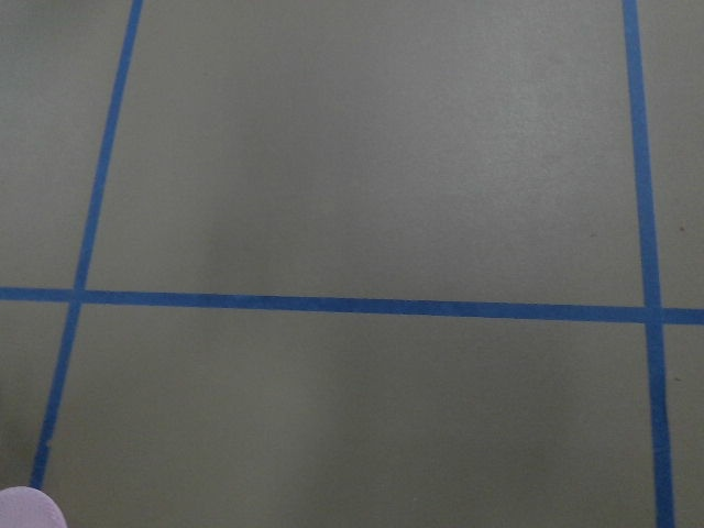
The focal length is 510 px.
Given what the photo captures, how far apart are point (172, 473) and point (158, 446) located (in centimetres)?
2.0

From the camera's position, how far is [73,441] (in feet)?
1.14

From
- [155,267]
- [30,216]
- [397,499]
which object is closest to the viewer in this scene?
[397,499]

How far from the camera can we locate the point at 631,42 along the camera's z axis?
1.195 feet

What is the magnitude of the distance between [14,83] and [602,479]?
21.36 inches

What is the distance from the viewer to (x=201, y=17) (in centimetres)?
42.8

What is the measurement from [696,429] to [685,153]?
0.581 feet

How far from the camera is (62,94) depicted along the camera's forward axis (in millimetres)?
428

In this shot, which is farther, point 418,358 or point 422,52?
point 422,52

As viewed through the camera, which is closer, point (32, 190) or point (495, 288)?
point (495, 288)

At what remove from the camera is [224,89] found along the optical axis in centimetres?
40.5

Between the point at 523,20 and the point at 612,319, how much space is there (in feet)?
0.76

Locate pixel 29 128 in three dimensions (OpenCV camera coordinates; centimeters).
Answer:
(-27.1, -11.3, 42.4)

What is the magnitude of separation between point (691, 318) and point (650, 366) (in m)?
0.04

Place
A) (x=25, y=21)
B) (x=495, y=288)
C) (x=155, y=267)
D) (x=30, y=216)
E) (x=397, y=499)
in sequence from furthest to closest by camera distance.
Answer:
(x=25, y=21) > (x=30, y=216) > (x=155, y=267) > (x=495, y=288) > (x=397, y=499)

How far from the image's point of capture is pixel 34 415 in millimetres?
358

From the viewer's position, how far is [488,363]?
1.057 feet

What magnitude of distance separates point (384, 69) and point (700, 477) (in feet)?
1.11

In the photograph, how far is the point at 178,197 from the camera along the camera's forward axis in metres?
0.39

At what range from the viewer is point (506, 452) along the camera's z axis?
30.7 cm

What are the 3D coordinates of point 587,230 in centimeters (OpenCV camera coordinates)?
(15.5, -2.1, 33.5)

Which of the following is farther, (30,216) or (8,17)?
(8,17)

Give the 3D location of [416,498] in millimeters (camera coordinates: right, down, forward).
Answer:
(39, 144, 308)
